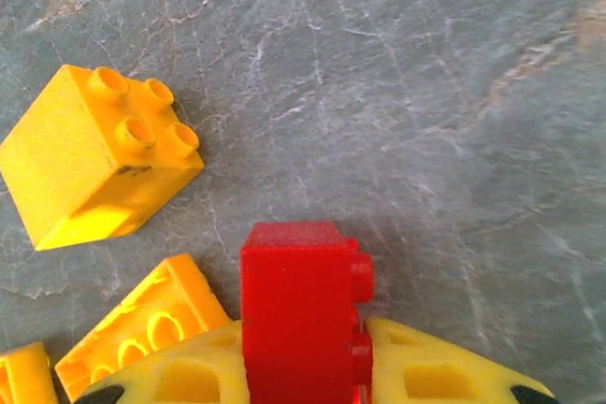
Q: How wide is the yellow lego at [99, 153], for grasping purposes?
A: 4.8 cm.
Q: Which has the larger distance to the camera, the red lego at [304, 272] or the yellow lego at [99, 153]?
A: The yellow lego.
